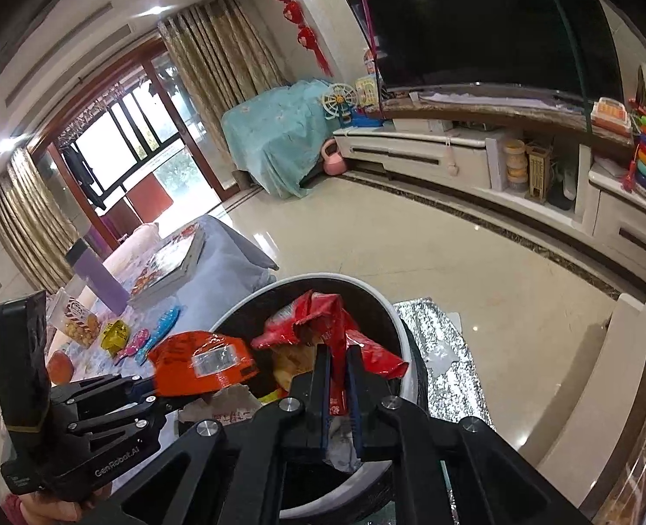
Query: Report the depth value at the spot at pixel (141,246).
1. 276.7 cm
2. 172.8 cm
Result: 2
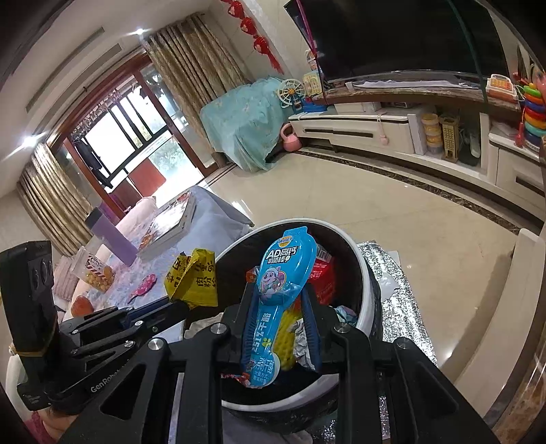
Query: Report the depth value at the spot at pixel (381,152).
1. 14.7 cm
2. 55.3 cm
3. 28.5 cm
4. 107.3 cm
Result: 4
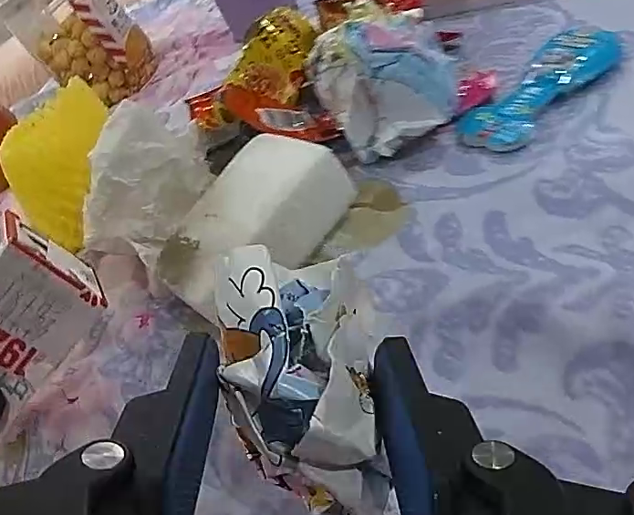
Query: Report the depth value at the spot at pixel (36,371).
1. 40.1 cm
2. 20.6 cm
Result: 2
